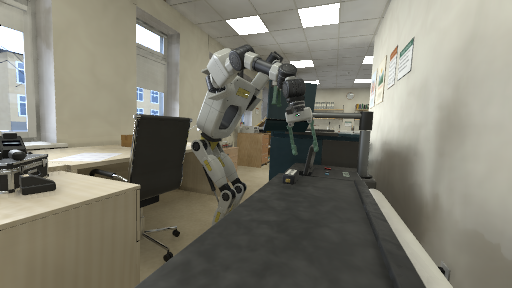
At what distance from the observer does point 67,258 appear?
2.505 ft

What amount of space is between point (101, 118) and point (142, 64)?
1107mm

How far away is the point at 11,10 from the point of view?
1790mm

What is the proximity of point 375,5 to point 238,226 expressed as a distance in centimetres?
369.6

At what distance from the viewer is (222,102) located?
1.449 m

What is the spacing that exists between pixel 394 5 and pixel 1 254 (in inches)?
148.87

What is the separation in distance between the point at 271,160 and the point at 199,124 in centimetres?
85.7

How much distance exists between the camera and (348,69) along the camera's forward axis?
6066 millimetres

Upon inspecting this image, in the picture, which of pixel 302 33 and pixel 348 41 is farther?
pixel 348 41

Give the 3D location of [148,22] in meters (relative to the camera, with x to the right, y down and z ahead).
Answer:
(-1.565, -1.769, 3.060)

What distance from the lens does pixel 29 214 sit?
2.200ft

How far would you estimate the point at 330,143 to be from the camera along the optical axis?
1.912 m

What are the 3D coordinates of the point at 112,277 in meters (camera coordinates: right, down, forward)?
(-0.636, 0.591, 0.931)

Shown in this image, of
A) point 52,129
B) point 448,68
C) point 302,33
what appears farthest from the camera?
point 302,33

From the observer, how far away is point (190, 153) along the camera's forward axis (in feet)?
10.395

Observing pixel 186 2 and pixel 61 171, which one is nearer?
pixel 61 171

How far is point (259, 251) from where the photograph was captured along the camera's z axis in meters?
0.336

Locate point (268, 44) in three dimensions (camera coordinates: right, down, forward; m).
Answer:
(0.266, -2.118, 4.474)

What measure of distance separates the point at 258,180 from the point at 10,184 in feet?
11.185

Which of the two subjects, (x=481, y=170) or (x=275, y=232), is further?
(x=481, y=170)

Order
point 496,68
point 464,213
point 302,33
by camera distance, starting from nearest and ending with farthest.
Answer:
point 496,68, point 464,213, point 302,33

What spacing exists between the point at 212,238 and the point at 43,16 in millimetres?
2759

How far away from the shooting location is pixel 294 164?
1.917m
